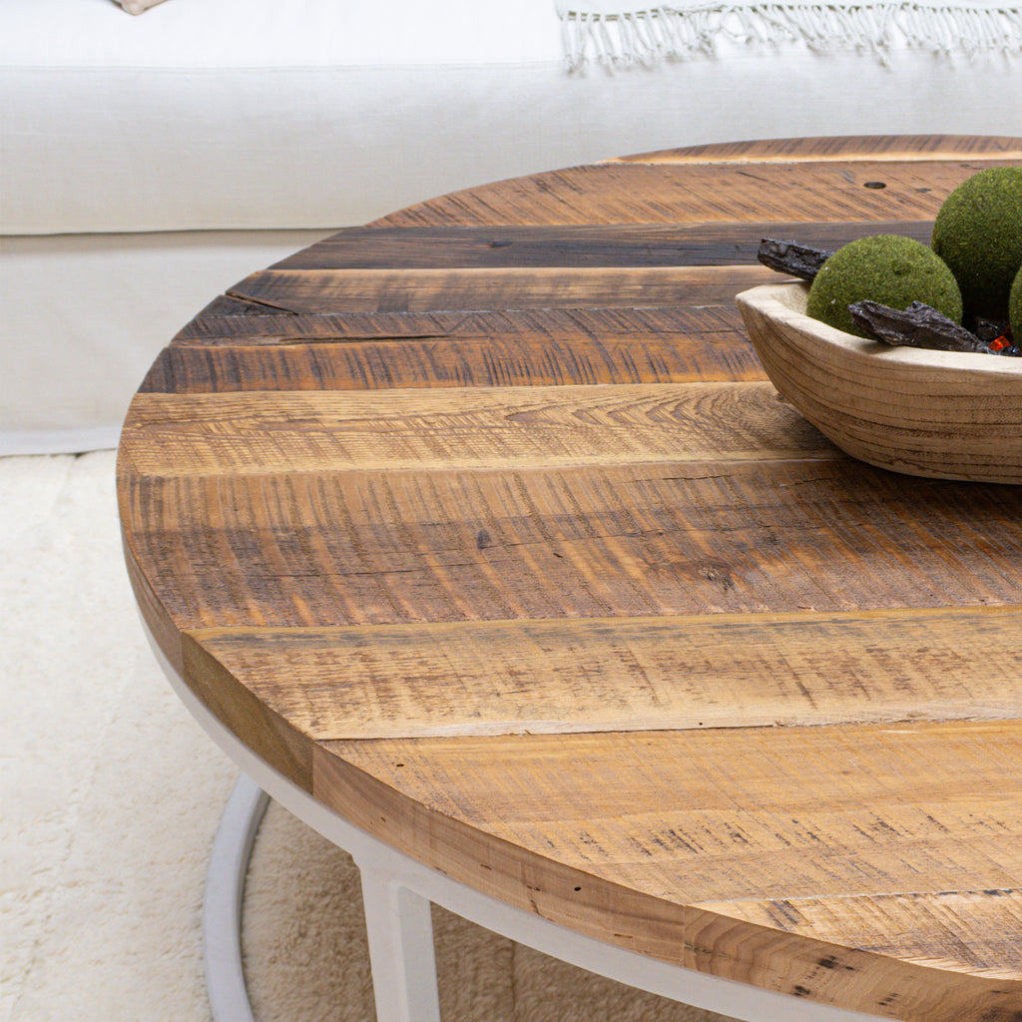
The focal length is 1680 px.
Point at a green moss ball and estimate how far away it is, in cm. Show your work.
Pixel: (881, 281)
Endpoints: (809, 289), (952, 274)
Apparent span = sqrt((952 - 809)^2 + (289 - 274)^2) = 144 px
Actual span ≈ 8.9 cm
Distance from the camera = focal length * actual span / apparent span = 1680 * 8.9 / 144 = 103.8 cm
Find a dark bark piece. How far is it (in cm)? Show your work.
Pixel: (914, 327)
Endpoints: (848, 309), (988, 346)
Apparent span = sqrt((988 - 848)^2 + (346 - 309)^2) = 145 px
Actual span ≈ 8.6 cm
Distance from the camera = focal length * actual span / apparent span = 1680 * 8.6 / 145 = 99.6 cm
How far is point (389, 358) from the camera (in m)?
1.23
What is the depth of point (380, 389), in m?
1.19
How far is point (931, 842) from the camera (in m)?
0.81
